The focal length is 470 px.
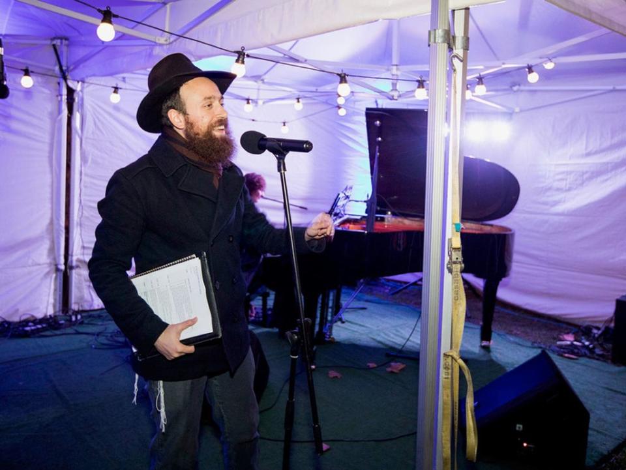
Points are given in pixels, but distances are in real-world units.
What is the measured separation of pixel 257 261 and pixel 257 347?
1.91m

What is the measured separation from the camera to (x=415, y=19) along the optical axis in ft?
18.2

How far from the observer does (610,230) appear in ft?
19.6

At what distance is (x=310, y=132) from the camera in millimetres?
8156

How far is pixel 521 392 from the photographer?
2930mm

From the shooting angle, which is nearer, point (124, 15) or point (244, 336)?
point (244, 336)

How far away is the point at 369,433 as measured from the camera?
10.7ft

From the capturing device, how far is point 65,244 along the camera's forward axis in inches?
231

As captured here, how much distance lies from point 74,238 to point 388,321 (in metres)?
4.17

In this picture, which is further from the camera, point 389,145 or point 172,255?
point 389,145

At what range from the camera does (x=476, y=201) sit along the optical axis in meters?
5.32

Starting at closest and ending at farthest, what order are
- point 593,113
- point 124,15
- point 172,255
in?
point 172,255 < point 124,15 < point 593,113

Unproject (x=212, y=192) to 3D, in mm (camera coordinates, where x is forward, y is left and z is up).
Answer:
(1859, 399, 169)

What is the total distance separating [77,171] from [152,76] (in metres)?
4.50

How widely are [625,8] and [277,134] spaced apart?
5984 millimetres

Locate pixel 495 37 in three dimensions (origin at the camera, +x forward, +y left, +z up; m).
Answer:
(5.80, -2.27, 2.46)

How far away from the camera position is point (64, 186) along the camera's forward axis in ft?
18.8

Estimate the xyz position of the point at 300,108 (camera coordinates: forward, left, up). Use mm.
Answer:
(7383, 201, 2002)

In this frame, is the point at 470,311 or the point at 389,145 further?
the point at 470,311

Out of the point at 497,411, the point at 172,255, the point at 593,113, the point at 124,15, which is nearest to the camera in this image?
the point at 172,255

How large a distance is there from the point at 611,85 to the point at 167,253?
629 centimetres

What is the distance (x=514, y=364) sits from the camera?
4688 millimetres

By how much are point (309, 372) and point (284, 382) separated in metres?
2.44
